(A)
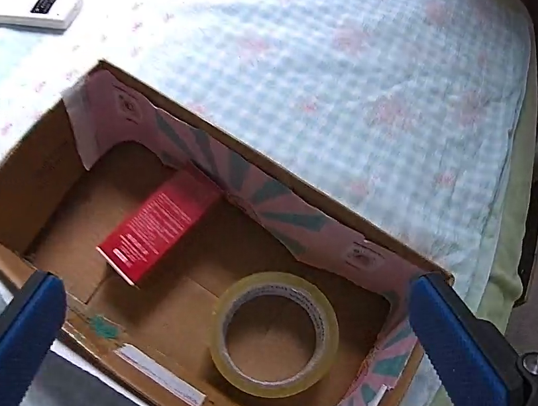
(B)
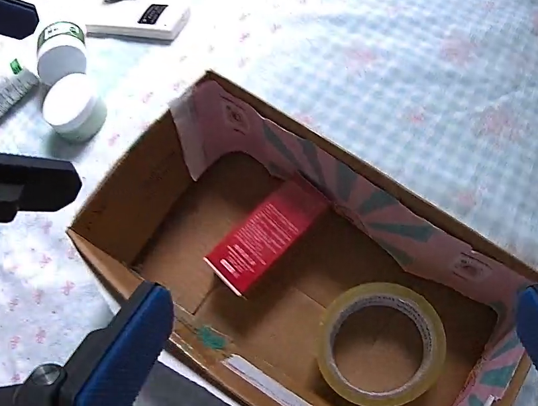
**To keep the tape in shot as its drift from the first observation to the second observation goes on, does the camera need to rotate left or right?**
right

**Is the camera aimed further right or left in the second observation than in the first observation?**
left

